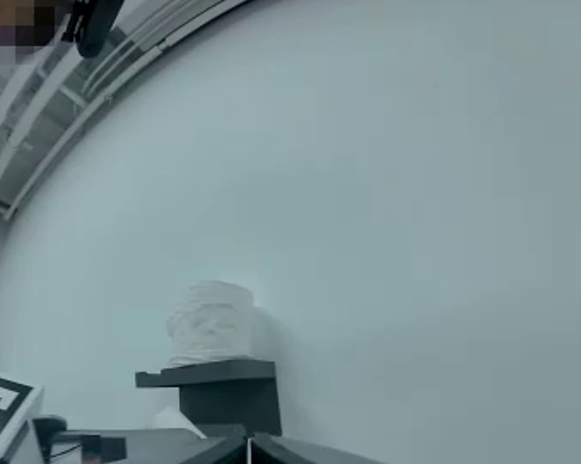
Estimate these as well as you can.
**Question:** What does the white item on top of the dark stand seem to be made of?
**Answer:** Fabric or soft paper, perhaps

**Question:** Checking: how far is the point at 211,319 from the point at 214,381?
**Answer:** 7.0 cm

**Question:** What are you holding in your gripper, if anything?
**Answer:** Nothing that can be seen

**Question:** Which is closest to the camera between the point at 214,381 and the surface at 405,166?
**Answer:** The point at 214,381

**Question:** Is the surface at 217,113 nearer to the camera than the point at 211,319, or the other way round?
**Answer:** The point at 211,319

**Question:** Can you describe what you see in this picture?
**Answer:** A white, wrinkled-looking bundle sits on a dark stand in front of a plain pale wall, with pipes or beams visible at the upper left.

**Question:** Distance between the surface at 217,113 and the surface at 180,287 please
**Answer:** 47.9 cm

